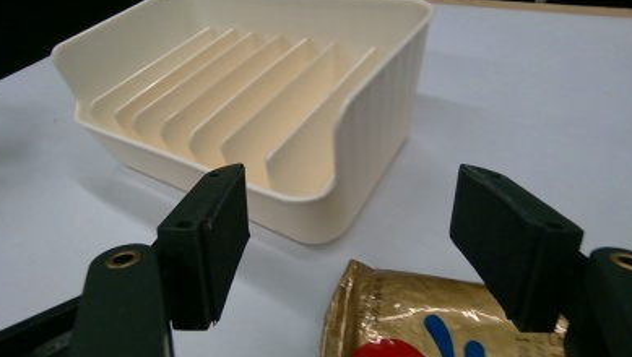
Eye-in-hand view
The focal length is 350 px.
- Find the real distance, not the image one, between the cream slotted tray at pixel (x=301, y=103) and the gold foil packet at pixel (x=429, y=325). Answer in cm. Round it. Return JSON.
- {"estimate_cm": 15}
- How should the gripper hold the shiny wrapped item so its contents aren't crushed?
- Gently, with a light squeeze
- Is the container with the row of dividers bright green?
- No, it's cream
- Which of these two is further from the camera: the gold foil packet at pixel (x=429, y=325), the cream slotted tray at pixel (x=301, y=103)? Return JSON.
- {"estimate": "cream slotted tray"}
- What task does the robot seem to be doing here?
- It seems to be getting ready to pick up the gold packet, perhaps to put it in the slotted container.
- Compare pixel (x=226, y=310) with pixel (x=582, y=154): which one is closer to the camera? Return JSON.
- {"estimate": "pixel (x=226, y=310)"}
- How far off is pixel (x=585, y=247) from whoever took this picture (cm)? Round it. Return JSON.
- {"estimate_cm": 18}
